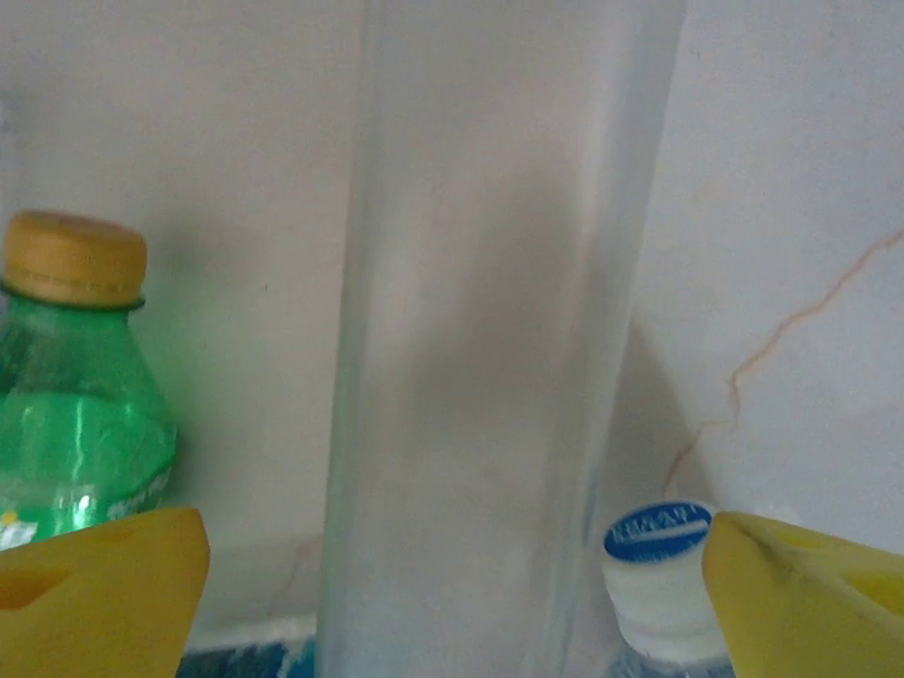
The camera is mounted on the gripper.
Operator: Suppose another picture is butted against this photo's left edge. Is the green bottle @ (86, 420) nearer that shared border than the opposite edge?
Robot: yes
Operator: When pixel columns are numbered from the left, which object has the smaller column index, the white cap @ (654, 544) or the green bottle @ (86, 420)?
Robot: the green bottle
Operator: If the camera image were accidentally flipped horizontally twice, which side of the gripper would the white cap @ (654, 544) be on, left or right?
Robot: right
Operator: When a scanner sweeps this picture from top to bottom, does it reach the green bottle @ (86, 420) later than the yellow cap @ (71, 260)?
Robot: yes
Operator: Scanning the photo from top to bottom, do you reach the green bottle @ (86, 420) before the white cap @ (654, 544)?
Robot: yes
